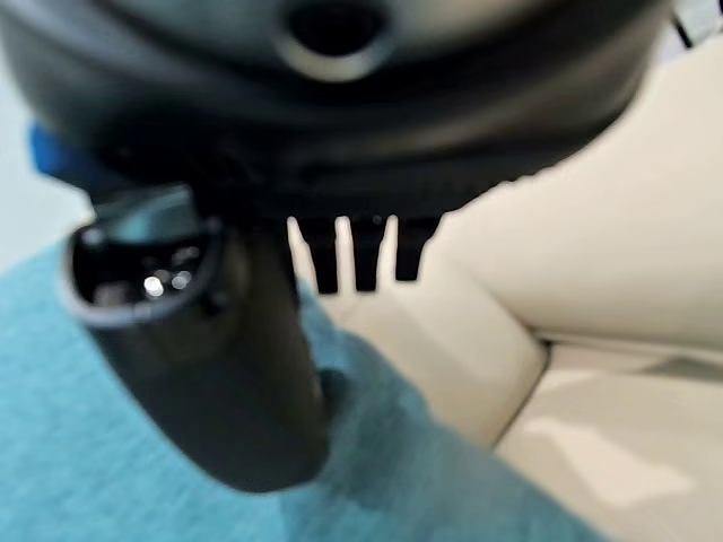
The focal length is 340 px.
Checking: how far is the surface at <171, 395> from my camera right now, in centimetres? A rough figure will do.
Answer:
7 centimetres
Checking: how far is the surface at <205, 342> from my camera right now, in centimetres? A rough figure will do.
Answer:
6 centimetres
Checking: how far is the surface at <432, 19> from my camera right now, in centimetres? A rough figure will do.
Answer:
4 centimetres
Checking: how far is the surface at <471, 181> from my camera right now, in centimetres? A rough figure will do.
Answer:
6 centimetres
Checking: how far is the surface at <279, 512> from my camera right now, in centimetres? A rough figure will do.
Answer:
14 centimetres
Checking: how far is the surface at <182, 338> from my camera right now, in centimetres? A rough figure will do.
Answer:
6 centimetres
